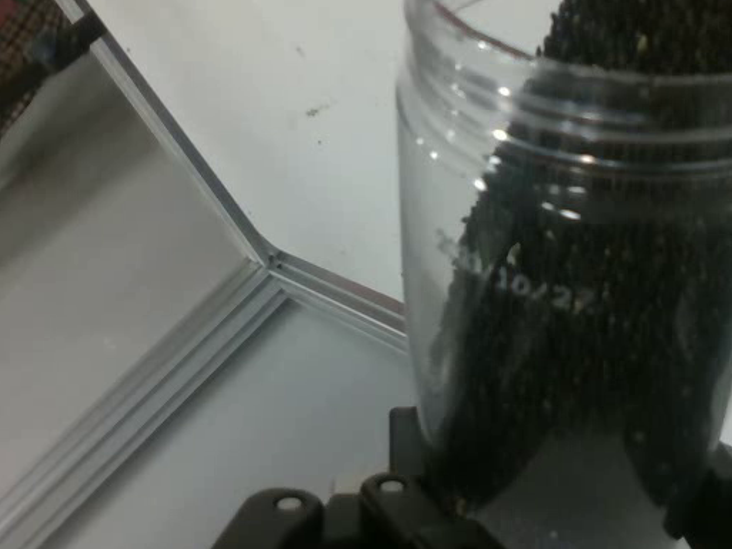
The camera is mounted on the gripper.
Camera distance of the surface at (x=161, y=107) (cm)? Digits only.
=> 103.2
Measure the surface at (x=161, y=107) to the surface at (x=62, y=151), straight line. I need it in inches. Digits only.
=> 41.8
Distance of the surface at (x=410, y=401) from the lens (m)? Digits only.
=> 0.943
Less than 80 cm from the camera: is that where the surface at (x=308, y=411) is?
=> Nope
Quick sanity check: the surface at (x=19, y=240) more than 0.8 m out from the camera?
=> Yep
